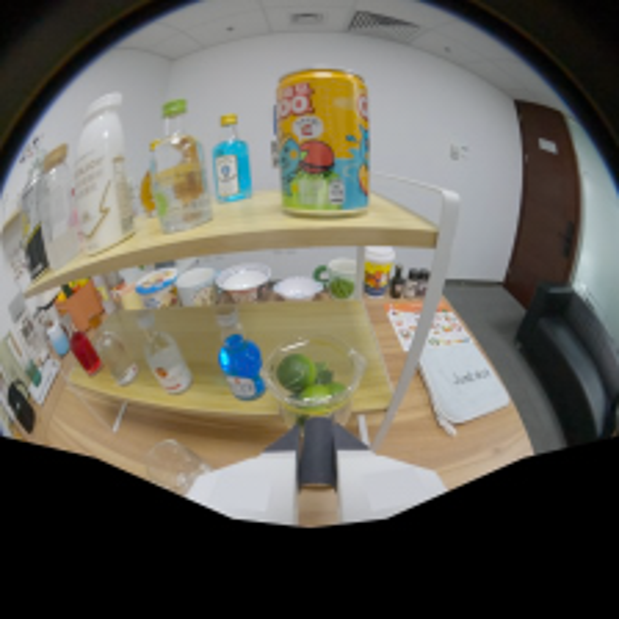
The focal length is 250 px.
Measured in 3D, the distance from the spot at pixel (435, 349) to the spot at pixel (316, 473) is 45.7 cm.
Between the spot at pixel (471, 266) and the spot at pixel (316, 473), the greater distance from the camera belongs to the spot at pixel (471, 266).
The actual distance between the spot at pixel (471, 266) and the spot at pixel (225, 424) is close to 263.4 cm.
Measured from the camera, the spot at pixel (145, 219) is 21.4 cm away.
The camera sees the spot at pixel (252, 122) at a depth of 137.6 cm.
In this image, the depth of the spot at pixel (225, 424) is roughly 36.1 cm.
